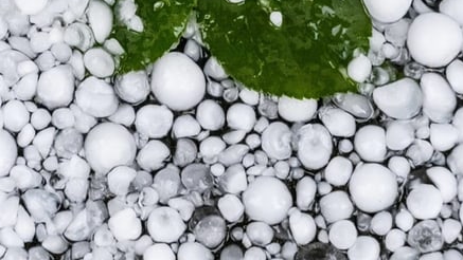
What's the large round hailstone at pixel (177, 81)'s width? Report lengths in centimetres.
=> 1.7 centimetres.
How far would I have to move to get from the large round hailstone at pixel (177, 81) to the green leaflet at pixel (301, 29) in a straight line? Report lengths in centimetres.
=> 3.8 centimetres.
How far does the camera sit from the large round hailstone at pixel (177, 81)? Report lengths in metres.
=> 0.432 metres.
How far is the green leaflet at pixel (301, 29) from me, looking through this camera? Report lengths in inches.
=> 16.9 inches.
